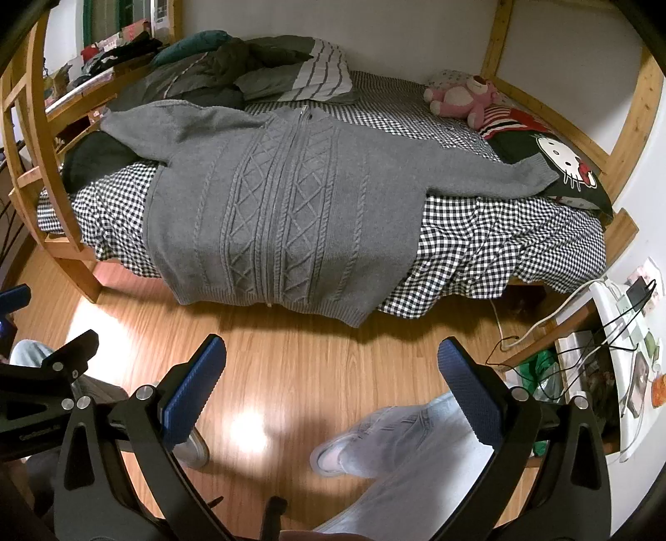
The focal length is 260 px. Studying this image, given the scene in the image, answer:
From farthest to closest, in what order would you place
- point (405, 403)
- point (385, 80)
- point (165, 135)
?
point (385, 80), point (405, 403), point (165, 135)

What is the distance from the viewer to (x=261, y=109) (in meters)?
0.704

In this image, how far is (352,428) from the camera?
0.606 m

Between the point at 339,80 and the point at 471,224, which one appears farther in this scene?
the point at 339,80

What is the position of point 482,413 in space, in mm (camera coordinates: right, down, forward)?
(58, 54, 77)

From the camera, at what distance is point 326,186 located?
0.467 m

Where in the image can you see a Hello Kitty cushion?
(558, 162)

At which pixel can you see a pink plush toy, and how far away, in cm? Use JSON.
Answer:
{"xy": [462, 96], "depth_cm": 76.0}

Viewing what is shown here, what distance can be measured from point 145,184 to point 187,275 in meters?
0.235

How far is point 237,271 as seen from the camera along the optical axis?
1.610 feet

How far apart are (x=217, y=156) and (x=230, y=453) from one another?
764 mm

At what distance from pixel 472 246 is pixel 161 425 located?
54.6 cm

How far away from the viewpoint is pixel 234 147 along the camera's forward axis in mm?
493

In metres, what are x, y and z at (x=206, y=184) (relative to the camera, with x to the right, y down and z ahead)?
(-0.251, -0.178, 0.452)

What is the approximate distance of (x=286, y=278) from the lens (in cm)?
50.1

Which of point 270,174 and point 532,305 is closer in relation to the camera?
point 270,174

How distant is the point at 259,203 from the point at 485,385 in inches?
17.87

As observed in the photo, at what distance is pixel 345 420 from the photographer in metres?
0.652

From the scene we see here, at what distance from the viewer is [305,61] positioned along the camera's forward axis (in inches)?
33.70
